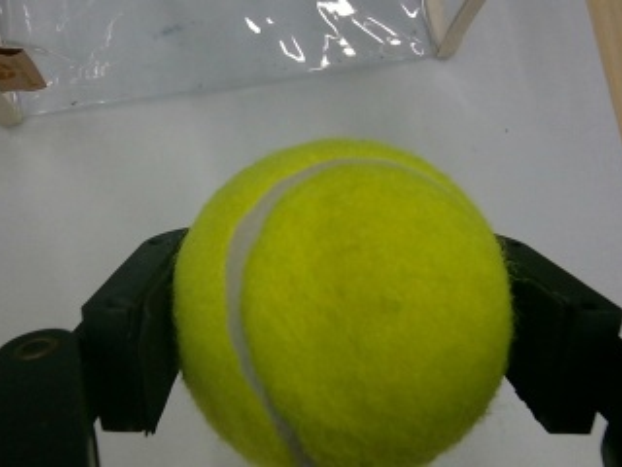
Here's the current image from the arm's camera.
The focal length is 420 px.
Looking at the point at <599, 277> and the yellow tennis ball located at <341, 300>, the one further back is the point at <599, 277>.
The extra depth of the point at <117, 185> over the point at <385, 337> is 0.148 m.
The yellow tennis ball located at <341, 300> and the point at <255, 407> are 0.021 m apart.
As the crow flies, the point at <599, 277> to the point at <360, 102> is 0.189 m.
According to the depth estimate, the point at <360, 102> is 0.246 m from the camera.
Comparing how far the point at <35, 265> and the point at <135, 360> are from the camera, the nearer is the point at <135, 360>.
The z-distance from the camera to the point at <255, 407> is 0.063 m.
